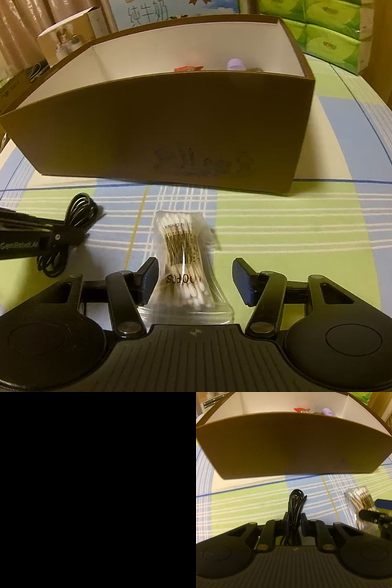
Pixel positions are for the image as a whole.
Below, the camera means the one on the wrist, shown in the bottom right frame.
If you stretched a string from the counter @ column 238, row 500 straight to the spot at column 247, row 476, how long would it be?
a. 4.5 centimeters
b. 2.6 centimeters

a.

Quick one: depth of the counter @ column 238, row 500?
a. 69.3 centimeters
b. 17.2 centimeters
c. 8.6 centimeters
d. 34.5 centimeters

b.

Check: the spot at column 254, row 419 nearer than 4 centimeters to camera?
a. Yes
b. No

b.

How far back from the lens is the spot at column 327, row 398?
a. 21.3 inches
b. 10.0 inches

b.

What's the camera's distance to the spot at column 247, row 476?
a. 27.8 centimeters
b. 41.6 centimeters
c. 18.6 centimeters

c.

